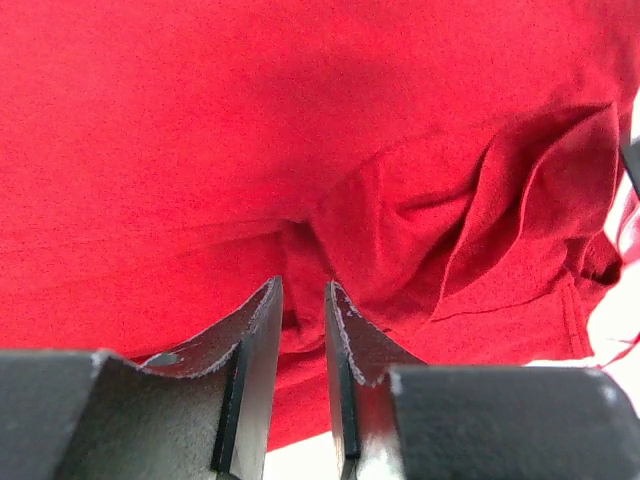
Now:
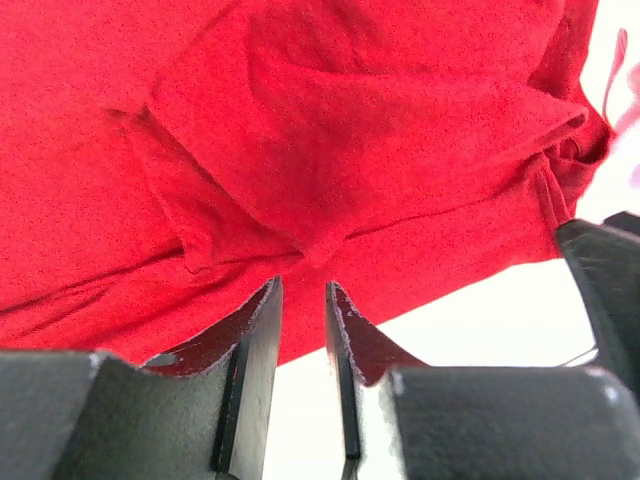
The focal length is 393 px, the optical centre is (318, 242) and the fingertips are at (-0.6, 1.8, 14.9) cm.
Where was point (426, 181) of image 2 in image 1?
[476, 279]
